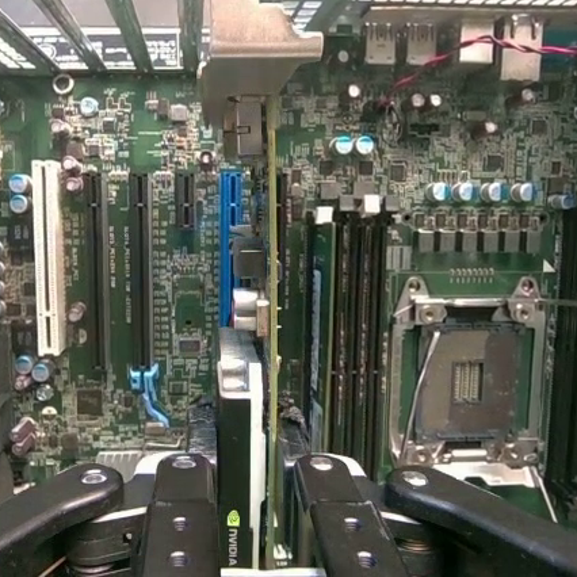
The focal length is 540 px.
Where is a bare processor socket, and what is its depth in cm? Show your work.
Position in the image: (467, 382)
Edge pixels: (390, 373), (544, 376)
Apparent size = √((544 − 390)² + (376 − 373)²) = 154 px
True size ≈ 7.8 cm
Depth = focal length × true size / apparent size = 540 × 7.8 / 154 = 27.4 cm
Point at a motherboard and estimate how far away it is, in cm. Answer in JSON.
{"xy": [172, 305], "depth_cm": 25.1}
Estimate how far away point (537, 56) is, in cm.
21.5
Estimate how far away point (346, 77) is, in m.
0.24
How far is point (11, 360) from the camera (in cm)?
24.5
